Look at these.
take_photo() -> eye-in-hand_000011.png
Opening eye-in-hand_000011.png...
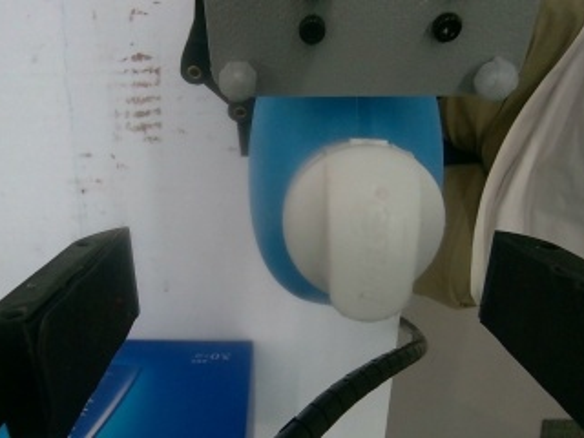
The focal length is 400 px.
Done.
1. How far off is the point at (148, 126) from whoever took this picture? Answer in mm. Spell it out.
Three hundred twenty-nine millimetres.
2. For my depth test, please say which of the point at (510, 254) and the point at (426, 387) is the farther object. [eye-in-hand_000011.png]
The point at (426, 387).
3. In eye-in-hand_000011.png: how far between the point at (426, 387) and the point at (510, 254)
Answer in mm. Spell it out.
One thousand one hundred sixty-three millimetres.
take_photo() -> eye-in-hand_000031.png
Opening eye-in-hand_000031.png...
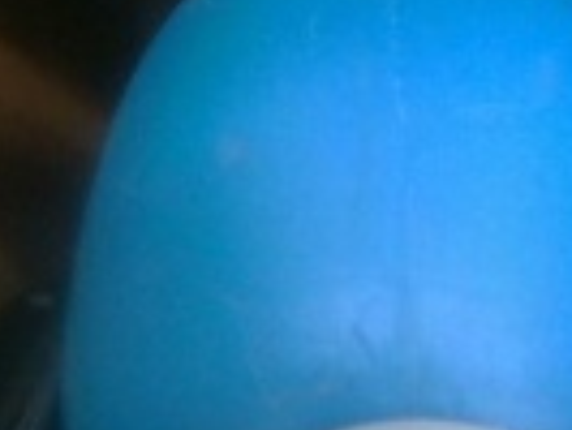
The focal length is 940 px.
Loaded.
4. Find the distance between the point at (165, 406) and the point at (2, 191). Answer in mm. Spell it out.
Sixty millimetres.
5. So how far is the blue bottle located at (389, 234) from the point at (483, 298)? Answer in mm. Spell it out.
Eight millimetres.
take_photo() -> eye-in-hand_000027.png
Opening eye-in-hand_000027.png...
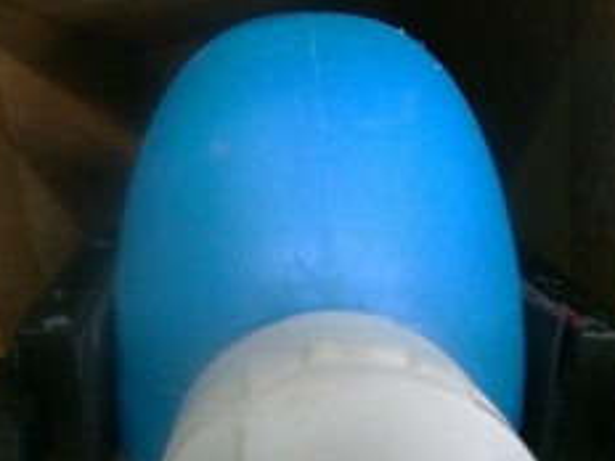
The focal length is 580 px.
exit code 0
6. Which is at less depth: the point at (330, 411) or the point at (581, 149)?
The point at (330, 411).
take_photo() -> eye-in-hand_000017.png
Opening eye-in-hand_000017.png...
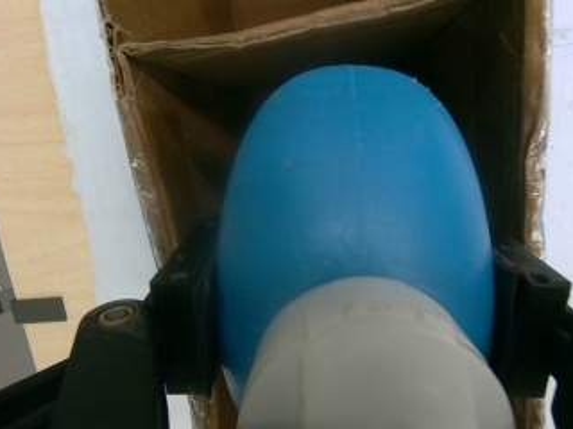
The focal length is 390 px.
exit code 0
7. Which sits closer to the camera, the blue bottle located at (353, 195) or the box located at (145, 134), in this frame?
The blue bottle.
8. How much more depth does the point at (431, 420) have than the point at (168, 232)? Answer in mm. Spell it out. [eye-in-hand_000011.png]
Seven hundred eighty-six millimetres.
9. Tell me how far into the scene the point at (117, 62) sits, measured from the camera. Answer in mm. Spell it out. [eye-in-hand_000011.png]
Three hundred seventeen millimetres.
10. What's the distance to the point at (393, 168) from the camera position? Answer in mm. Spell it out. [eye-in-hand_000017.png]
Seventy-two millimetres.
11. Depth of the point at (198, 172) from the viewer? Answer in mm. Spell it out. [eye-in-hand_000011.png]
Three hundred forty millimetres.
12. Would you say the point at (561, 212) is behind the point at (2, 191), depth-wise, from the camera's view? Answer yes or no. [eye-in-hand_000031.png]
No.
